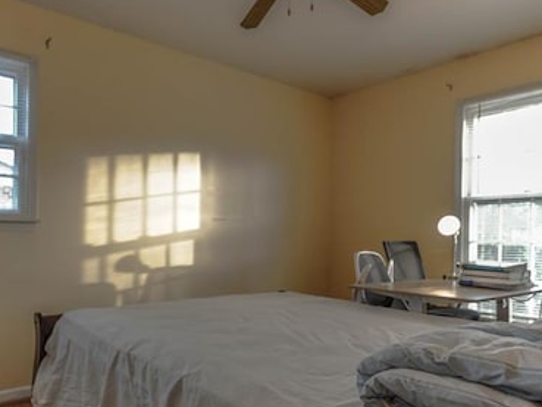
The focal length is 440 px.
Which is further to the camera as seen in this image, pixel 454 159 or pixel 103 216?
pixel 454 159

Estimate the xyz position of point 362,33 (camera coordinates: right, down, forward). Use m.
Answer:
(0.64, -1.23, 3.35)

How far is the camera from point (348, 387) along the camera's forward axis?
1013 millimetres

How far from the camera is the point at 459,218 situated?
3.71 m

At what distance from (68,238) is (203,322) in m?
1.63

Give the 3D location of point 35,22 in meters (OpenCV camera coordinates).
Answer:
(-1.55, -1.18, 2.81)

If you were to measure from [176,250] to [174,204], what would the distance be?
37 centimetres

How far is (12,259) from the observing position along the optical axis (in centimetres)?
260

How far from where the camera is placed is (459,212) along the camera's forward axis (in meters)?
3.73

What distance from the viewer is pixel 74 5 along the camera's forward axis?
283cm

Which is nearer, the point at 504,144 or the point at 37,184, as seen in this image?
the point at 37,184

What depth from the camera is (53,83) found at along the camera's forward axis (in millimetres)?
2858

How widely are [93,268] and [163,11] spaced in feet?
5.93

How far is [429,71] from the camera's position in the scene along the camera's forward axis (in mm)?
4013

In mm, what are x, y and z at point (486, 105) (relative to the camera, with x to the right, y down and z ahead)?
(1673, -757, 3670)

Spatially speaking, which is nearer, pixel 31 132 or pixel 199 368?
pixel 199 368

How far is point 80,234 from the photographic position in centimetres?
289

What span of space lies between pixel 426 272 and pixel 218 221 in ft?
6.12

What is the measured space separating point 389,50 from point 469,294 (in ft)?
6.90

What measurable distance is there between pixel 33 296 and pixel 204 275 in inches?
54.0

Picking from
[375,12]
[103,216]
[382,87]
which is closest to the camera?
[375,12]

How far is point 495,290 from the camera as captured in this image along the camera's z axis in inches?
104

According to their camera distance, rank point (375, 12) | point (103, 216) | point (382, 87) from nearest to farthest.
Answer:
point (375, 12)
point (103, 216)
point (382, 87)
